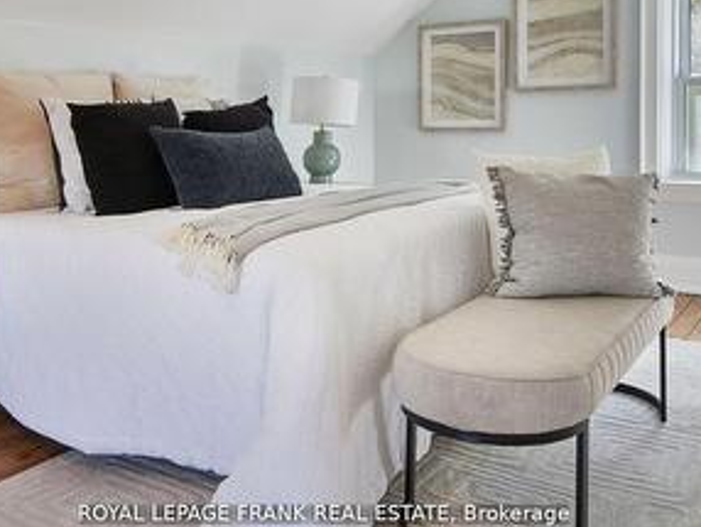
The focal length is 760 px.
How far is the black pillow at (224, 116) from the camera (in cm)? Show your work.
Edge pixels: (183, 127), (272, 110)
True size ≈ 37.8 cm
Size in the image = √((272 − 183)² + (127 − 110)²) = 91 px
Distance from the camera = focal length × true size / size in the image = 760 × 37.8 / 91 = 315.7 cm
